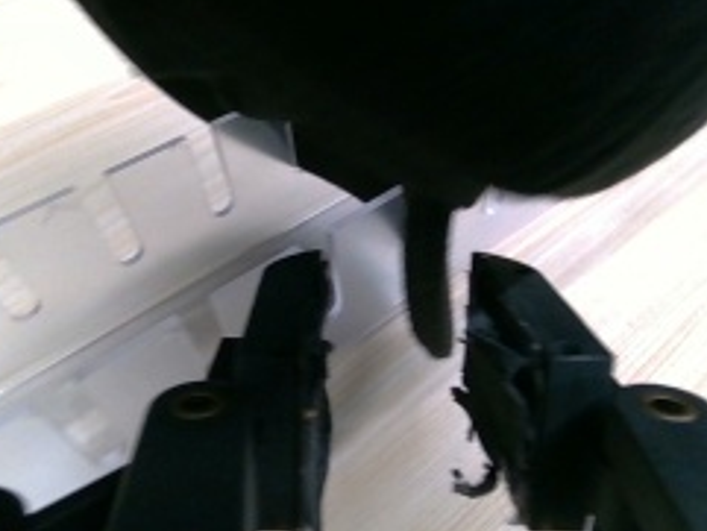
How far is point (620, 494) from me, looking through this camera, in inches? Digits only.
2.8
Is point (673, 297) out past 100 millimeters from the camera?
Yep.
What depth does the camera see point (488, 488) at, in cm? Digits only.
20.4
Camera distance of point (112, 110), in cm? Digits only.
33.9
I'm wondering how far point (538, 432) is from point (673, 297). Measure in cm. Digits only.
20.7
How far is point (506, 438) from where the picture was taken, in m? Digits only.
0.085
